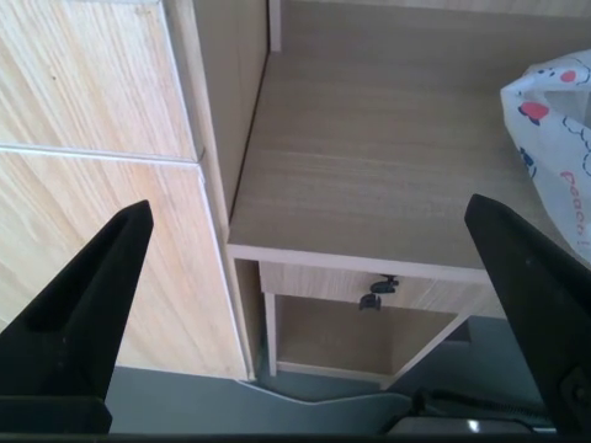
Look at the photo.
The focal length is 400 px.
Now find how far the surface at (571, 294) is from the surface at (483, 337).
115.5 cm.

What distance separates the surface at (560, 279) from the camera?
9.4 cm.

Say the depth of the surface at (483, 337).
111.5 cm.

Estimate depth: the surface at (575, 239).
41.2 cm.

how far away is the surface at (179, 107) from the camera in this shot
27.3 cm.

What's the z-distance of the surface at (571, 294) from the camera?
9.0 cm.

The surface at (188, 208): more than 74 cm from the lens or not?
No.

